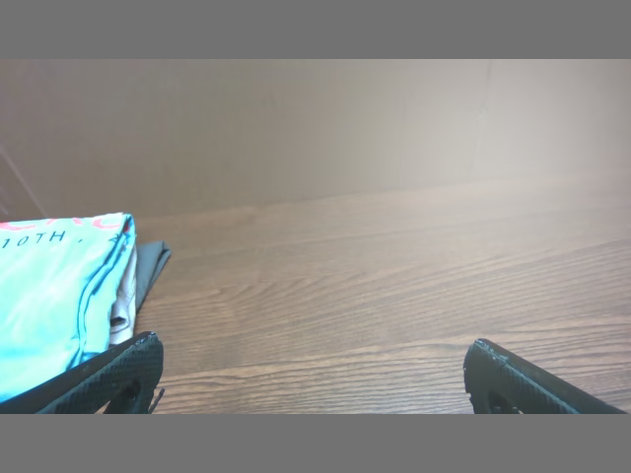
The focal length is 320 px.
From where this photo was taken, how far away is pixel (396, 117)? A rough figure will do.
56 cm.

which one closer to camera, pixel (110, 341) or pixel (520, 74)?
Pixel (110, 341).

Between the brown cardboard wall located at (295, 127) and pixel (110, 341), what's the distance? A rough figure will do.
41 cm.

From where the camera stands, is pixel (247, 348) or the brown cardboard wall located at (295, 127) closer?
Pixel (247, 348).

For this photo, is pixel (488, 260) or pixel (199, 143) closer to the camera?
Pixel (488, 260).

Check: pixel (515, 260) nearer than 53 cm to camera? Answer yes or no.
Yes.

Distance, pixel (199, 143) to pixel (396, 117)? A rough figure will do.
34 cm.

